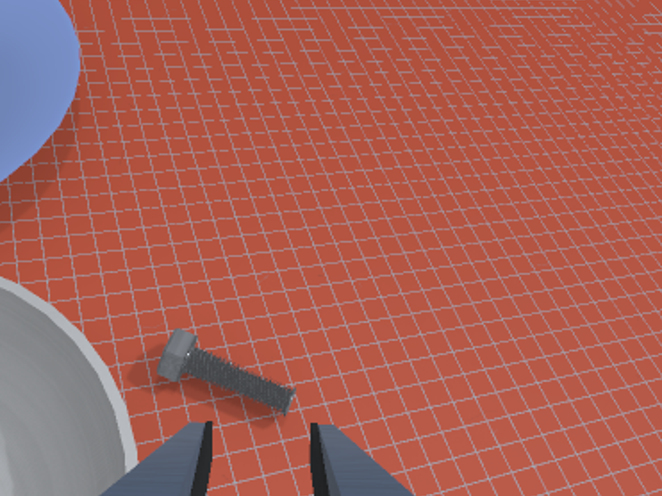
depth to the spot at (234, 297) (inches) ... 9.9
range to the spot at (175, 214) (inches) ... 10.5
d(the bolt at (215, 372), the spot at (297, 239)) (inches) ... 2.9
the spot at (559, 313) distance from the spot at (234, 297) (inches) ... 5.2
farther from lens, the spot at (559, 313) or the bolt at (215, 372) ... spot at (559, 313)
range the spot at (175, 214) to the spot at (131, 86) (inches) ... 2.9
